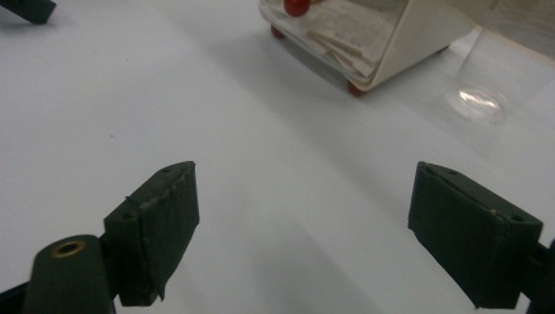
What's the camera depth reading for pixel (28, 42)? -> 21.0 cm
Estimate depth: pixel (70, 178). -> 14.6 cm
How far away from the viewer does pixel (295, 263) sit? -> 13.5 cm
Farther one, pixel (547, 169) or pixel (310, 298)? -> pixel (547, 169)
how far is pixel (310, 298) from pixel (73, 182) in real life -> 13.1 cm
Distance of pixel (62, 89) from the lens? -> 18.4 cm
